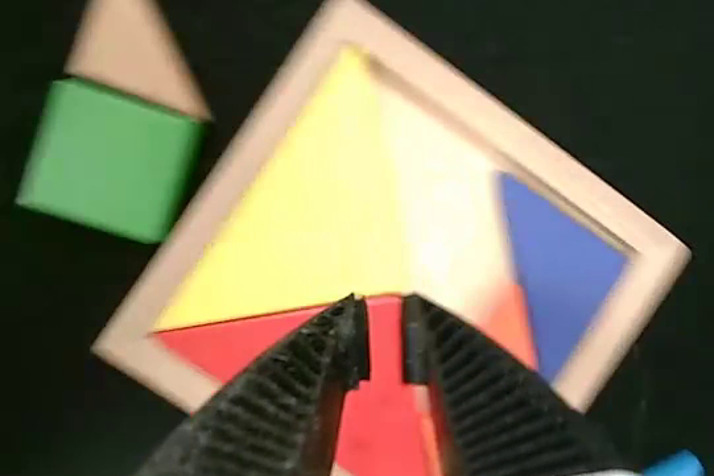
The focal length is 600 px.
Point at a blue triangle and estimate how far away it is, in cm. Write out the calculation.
Pixel: (568, 265)
Endpoints: (517, 279), (624, 254)
Size in the image = √((624 - 517)² + (279 - 254)²) = 110 px
True size ≈ 3.4 cm
Distance = focal length · true size / size in the image = 600 · 3.4 / 110 = 18.5 cm
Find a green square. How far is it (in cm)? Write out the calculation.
Pixel: (112, 153)
Endpoints: (36, 138), (184, 183)
Size in the image = √((184 - 36)² + (183 - 138)²) = 155 px
True size ≈ 4.0 cm
Distance = focal length · true size / size in the image = 600 · 4.0 / 155 = 15.5 cm
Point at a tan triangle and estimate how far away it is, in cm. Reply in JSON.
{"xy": [124, 50], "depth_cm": 16.8}
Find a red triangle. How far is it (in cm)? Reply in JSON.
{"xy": [379, 441], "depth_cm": 17.2}
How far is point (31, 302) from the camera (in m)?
0.17
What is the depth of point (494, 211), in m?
0.18
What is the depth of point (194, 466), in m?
0.08
